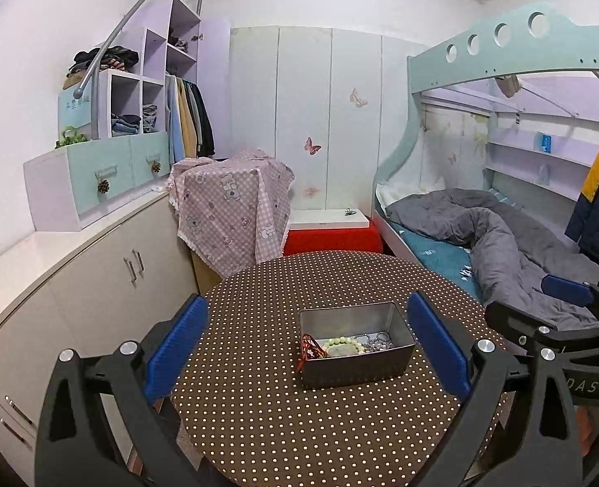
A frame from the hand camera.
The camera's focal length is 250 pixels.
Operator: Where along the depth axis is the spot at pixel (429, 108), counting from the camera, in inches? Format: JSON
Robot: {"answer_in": 63.9}
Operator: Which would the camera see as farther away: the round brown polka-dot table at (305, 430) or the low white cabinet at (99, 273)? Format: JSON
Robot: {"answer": "low white cabinet"}
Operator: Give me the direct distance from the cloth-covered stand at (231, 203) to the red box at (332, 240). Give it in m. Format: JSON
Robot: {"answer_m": 0.764}
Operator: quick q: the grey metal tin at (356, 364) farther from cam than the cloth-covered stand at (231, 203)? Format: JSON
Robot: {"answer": false}
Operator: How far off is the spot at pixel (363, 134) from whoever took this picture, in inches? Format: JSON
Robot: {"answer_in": 68.2}
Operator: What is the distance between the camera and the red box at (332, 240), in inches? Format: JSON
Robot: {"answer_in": 66.6}
